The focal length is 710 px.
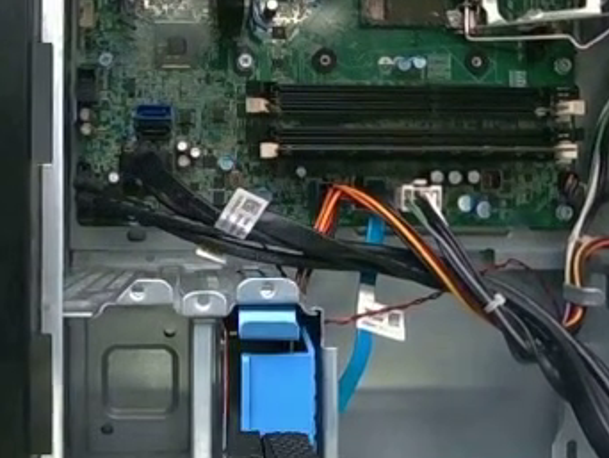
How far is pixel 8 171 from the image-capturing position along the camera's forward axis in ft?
0.561

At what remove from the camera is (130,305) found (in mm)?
193

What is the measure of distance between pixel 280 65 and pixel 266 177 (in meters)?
0.055

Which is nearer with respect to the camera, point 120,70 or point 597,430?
point 597,430

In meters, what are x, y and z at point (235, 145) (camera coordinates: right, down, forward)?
(-0.033, -0.040, 0.335)

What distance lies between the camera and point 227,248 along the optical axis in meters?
0.278

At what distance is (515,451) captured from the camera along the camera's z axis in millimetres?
381

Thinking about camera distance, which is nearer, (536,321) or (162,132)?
(536,321)

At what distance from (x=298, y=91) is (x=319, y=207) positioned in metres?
0.056

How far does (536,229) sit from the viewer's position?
36.9cm

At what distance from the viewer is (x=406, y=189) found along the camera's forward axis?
32.7 cm

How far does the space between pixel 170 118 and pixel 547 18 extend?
18.2 centimetres

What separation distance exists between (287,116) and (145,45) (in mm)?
76

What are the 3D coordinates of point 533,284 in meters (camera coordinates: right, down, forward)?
(0.112, 0.027, 0.366)

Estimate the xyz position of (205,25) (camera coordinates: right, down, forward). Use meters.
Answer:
(-0.047, -0.097, 0.331)

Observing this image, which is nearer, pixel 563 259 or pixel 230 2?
pixel 230 2

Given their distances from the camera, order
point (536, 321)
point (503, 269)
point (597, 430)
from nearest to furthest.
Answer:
point (597, 430) < point (536, 321) < point (503, 269)

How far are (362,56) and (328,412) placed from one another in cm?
19.2

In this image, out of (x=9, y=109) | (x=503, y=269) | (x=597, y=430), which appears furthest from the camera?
(x=503, y=269)

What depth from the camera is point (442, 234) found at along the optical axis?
306 millimetres

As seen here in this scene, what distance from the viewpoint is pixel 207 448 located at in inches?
7.92

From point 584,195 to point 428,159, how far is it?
0.265ft

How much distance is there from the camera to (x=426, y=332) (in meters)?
0.373
